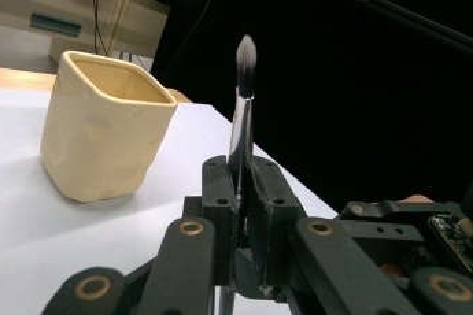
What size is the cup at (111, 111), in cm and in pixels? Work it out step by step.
Real span ≈ 13.5 cm
Edges: (89, 201), (124, 60)
Apparent span = √((124 − 89)² + (201 − 60)²) = 145 px
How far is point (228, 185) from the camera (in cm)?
9.0
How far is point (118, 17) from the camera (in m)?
1.48
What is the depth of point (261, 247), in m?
0.09
